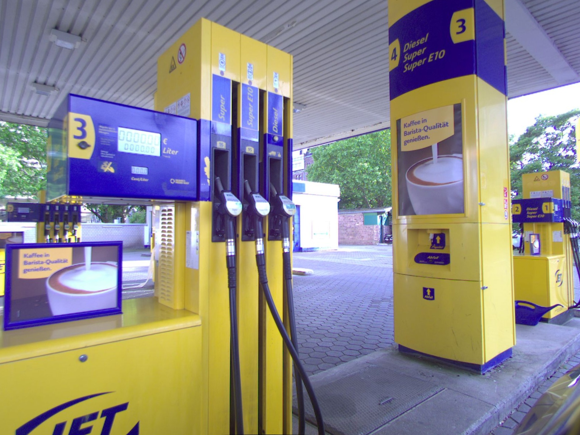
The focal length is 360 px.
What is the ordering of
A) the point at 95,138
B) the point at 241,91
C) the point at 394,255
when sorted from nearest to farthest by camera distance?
the point at 95,138
the point at 241,91
the point at 394,255

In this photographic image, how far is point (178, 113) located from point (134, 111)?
0.53 feet

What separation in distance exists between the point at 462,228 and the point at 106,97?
310cm

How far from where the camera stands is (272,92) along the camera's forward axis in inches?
64.5

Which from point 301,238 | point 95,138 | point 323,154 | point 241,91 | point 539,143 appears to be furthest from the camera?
point 323,154

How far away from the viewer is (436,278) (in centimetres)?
1123

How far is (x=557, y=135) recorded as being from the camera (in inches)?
983

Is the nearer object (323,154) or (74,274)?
(74,274)

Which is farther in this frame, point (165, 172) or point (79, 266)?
point (79, 266)

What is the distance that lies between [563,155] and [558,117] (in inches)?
202

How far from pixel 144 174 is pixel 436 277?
11480 mm

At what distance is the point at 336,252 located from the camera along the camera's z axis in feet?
74.8

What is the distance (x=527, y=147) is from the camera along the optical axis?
23729mm

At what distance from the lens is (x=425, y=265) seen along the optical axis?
53.0ft

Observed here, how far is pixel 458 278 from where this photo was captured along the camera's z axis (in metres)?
11.7

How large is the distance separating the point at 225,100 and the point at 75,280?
745 cm

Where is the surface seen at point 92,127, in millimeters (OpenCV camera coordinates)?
(-667, -293, 1172)

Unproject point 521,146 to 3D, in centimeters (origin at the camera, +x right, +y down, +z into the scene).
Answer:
(1464, -432, 2377)

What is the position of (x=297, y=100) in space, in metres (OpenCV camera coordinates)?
(0.04, -0.56, 1.77)

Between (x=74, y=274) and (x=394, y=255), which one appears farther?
(x=74, y=274)

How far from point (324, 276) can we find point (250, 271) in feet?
7.33

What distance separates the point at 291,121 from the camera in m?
2.04

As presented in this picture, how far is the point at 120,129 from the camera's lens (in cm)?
119
